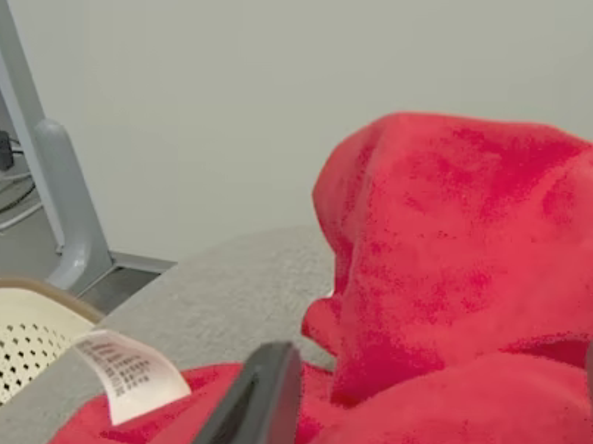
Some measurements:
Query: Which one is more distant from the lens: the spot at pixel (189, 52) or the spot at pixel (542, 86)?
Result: The spot at pixel (189, 52) is the more distant one.
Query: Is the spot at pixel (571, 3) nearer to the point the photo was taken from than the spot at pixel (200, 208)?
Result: Yep
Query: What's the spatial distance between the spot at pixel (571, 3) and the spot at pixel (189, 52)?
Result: It comes to 14.5 in.
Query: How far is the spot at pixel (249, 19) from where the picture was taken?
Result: 27.8 in.
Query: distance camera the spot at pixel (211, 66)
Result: 29.5 in from the camera.
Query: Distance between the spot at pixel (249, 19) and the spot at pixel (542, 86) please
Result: Straight line: 10.8 in.
